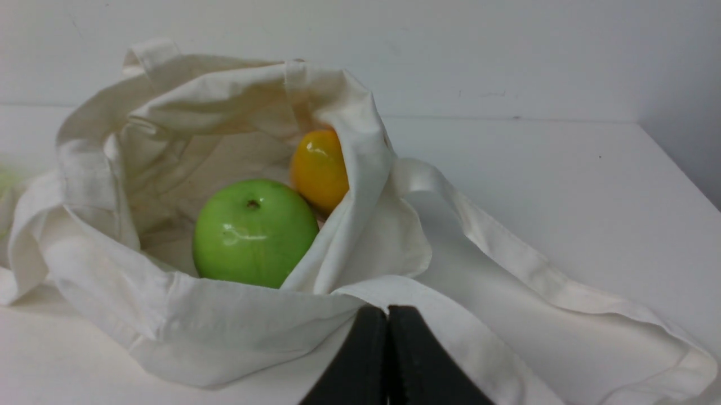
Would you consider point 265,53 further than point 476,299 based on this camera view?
Yes

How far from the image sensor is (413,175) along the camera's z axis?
326 mm

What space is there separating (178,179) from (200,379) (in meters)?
0.14

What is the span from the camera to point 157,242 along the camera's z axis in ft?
1.13

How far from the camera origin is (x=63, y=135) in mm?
286

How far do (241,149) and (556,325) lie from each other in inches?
9.84

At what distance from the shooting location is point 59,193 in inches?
10.25

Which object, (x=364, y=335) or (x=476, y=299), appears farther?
(x=476, y=299)

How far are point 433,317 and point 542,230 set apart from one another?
0.17 metres

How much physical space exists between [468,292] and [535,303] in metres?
0.04

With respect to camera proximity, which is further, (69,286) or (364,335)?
(69,286)

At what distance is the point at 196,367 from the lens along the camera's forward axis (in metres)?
0.27

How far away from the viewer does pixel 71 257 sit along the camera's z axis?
0.828 ft

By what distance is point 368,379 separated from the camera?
0.08 metres

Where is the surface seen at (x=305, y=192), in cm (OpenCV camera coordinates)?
(-4.4, -1.3, 34.1)

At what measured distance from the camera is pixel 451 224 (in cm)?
40.6

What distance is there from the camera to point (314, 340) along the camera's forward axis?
29.3 cm

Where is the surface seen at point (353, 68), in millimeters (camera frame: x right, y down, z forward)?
(-18, -146, 523)

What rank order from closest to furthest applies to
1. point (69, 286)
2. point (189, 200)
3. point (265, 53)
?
1. point (69, 286)
2. point (189, 200)
3. point (265, 53)

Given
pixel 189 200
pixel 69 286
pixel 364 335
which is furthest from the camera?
pixel 189 200

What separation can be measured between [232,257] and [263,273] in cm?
1.9

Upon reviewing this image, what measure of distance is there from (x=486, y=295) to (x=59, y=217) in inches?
10.23

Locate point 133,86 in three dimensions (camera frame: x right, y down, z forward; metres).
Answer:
(-0.145, -0.077, 0.314)
